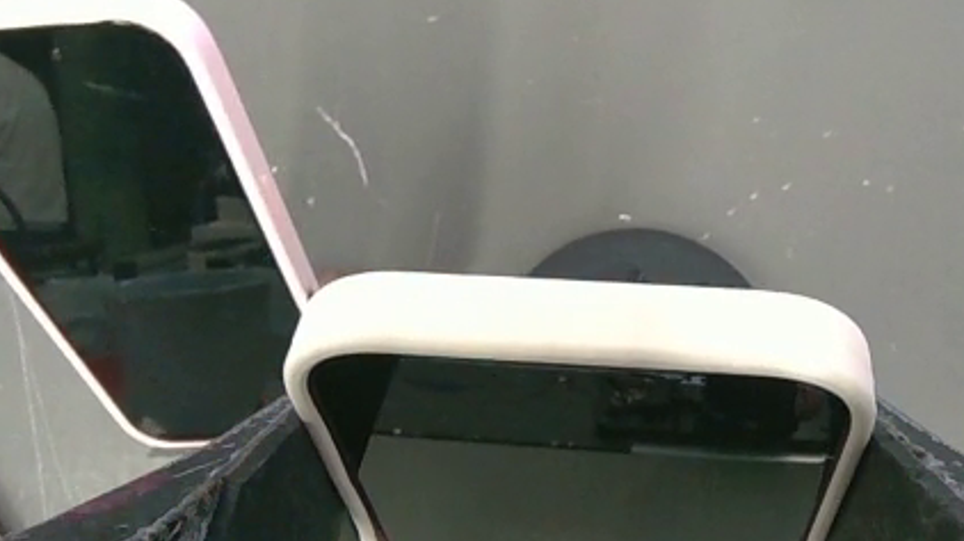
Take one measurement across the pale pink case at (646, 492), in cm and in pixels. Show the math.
Physical size ≈ 7.3 cm
Endpoints: (332, 474), (838, 504)
Size in pixels = √((838 - 332)² + (504 - 474)²) = 507 px
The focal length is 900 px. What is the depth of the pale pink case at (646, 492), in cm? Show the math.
Depth = focal length · physical size / size in pixels = 900 · 7.3 / 507 = 13.0 cm
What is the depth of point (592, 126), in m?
0.38
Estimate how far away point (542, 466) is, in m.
0.13
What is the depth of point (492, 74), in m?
0.38
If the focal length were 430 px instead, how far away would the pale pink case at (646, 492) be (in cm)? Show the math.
Depth = focal length · physical size / size in pixels = 430 · 7.3 / 507 = 6.2 cm
